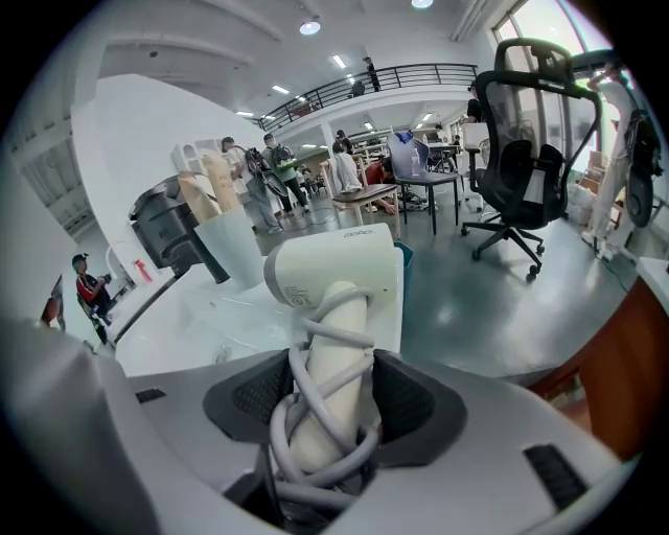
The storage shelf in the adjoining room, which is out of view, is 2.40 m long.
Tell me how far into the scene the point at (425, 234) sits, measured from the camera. 45.5 inches
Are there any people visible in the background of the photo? Yes, several people are visible in the background.
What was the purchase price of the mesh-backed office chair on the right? The price of the chair cannot be determined from the photo.
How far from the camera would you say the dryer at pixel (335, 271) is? 4.3 inches
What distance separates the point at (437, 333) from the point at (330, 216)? 81.6 inches
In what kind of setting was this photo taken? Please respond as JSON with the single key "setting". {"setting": "a large indoor workspace with an upper railed level"}
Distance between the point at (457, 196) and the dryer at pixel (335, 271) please 59.5 inches
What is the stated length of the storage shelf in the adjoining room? The stated length of the storage shelf is 2.40 m.
